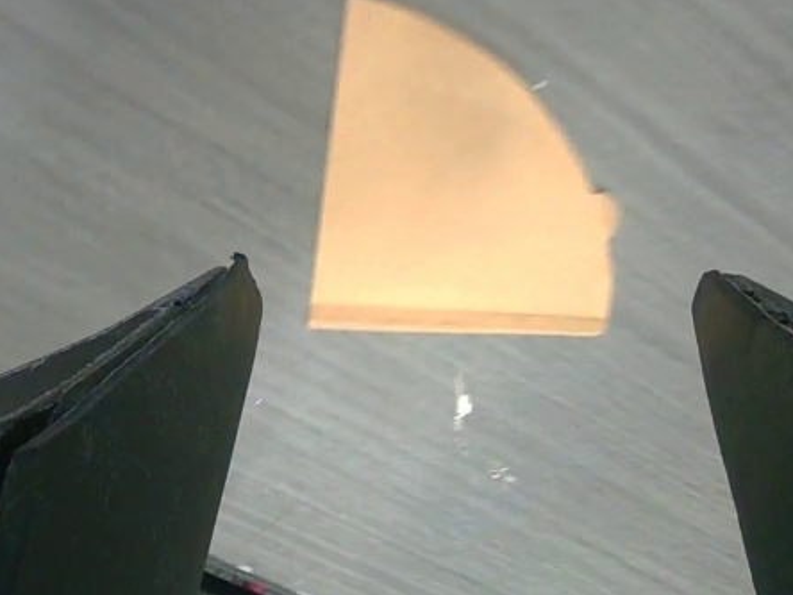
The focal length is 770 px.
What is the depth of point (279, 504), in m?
0.29
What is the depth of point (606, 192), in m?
0.29
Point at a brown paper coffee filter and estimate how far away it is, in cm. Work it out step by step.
Pixel: (467, 224)
Endpoints: (457, 331), (487, 50)
Size in the image = √((487 − 457)² + (331 − 50)²) = 283 px
Real size ≈ 10.5 cm
Distance from the camera = focal length × real size ÷ size in the image = 770 × 10.5 ÷ 283 = 28.6 cm
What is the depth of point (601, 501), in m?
0.33
